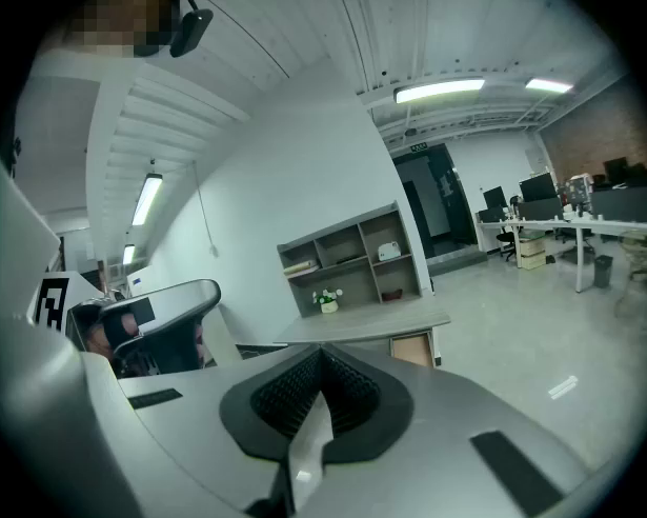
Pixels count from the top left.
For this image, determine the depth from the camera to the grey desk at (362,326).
The camera is 75.4 centimetres from the grey desk at (362,326).
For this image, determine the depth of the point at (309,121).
The camera is 98.1 centimetres from the point at (309,121).
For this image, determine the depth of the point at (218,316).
The camera is 136.8 centimetres from the point at (218,316).
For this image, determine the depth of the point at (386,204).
The camera is 92.0 centimetres from the point at (386,204).
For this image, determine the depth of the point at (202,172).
The camera is 145.7 centimetres from the point at (202,172).
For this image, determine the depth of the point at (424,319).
The camera is 60.4 centimetres from the point at (424,319).
